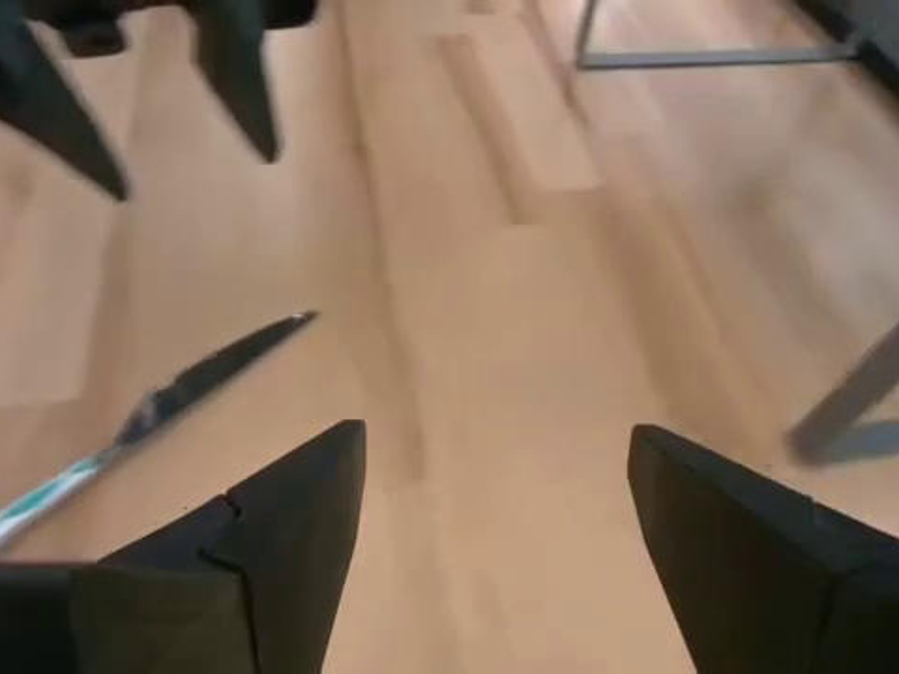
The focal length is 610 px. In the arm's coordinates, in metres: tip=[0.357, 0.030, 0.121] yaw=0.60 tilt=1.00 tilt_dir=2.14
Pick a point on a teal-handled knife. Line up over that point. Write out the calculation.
Teal-handled knife: at (163, 405)
Going straight down, the gripper lands at: (458, 617)
Error right in the picture: about -0.124 m
Error up in the picture: about 0.080 m
Picture right, in the arm's axes = (cos(yaw), sin(yaw)) = (cos(0.60), sin(0.60)) = (0.825, 0.565)
Picture up, in the arm's axes = (-sin(yaw), cos(yaw)) = (-0.565, 0.825)
Move = error right * picture right + error up * picture up = -0.124 * (0.825, 0.565) + 0.080 * (-0.565, 0.825) = (-0.147, -0.004) m
New position = tip + move = (0.357, 0.030) + (-0.147, -0.004) = (0.210, 0.026) m
Distance to move = sqrt((-0.147)^2 + (-0.004)^2) = 0.147 m
Lined up before moving (within 0.02 m)? 0.147 >= 0.02, so no
